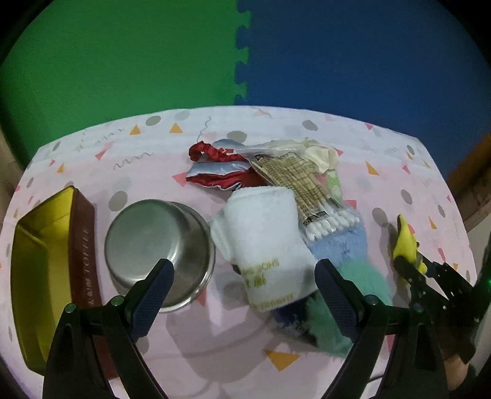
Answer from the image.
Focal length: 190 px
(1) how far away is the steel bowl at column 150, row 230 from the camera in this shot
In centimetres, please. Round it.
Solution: 15
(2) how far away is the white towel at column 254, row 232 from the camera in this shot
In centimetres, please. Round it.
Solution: 12
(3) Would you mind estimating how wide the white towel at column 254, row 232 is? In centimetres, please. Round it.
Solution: 5
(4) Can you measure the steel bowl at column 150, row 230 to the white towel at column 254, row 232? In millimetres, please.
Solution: 97
